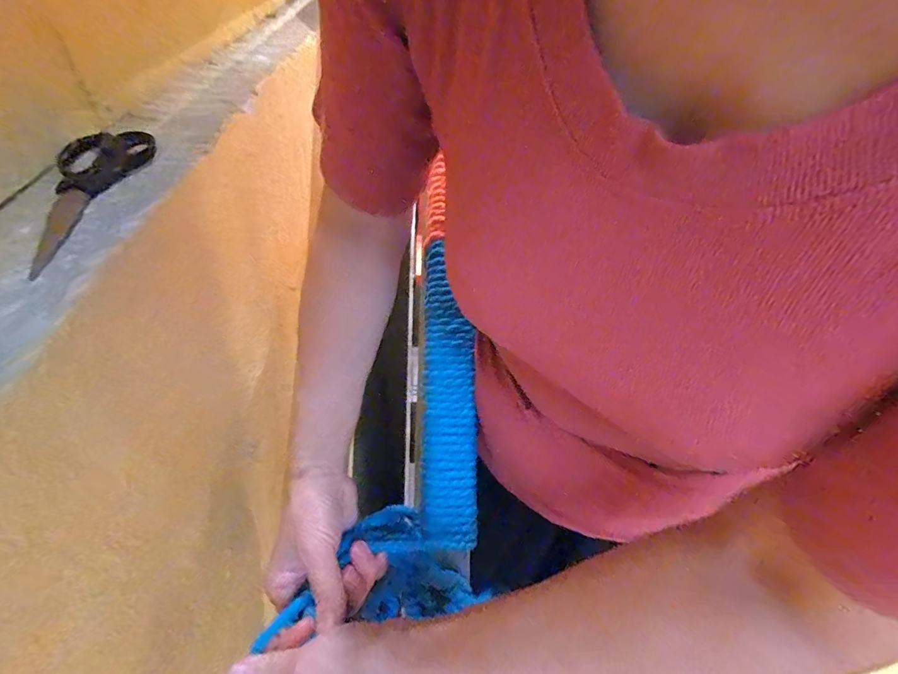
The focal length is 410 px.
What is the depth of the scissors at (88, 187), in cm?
32.5
